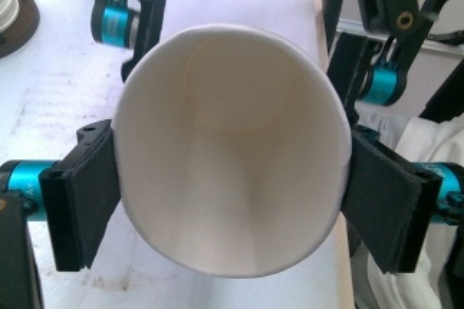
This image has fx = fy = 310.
**Report the depth value at the cup at (x=232, y=130). Measure in cm. Use a full sentence.**
From the lens, the cup at (x=232, y=130) is about 16.7 cm away.

**The cup at (x=232, y=130): how wide? Measure in cm. Use a full sentence.**
To fit around the cup at (x=232, y=130), the fingers should spread 6.9 cm.

